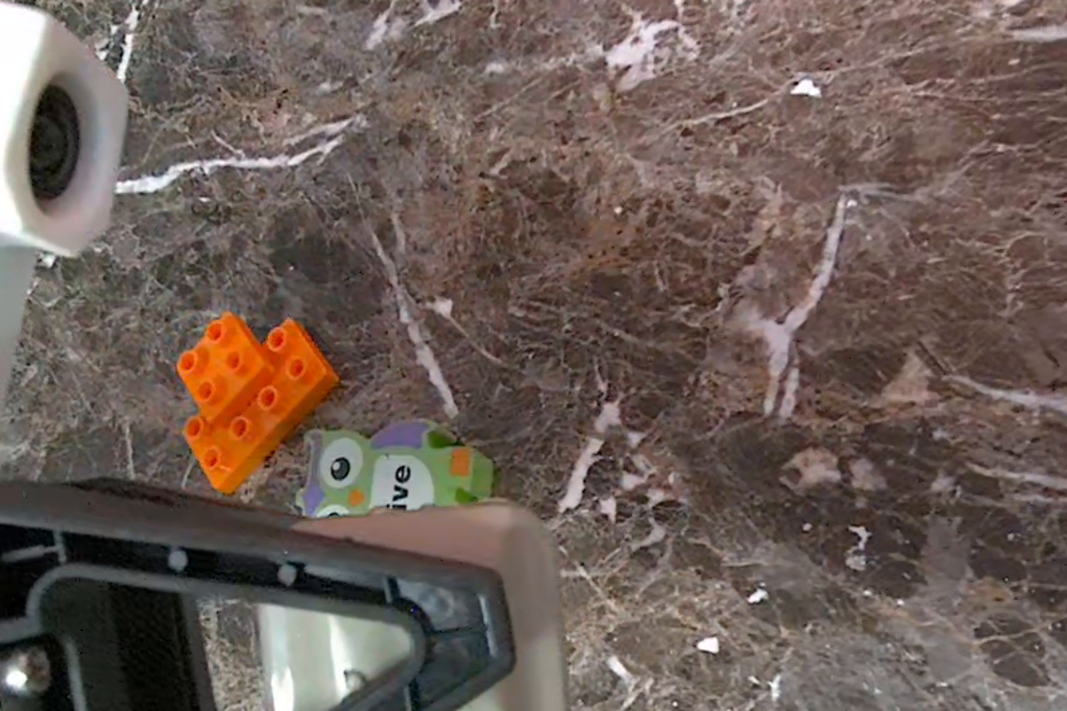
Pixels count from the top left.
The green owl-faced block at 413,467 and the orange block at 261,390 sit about 3 in from each other.
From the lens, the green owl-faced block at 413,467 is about 12 in away.
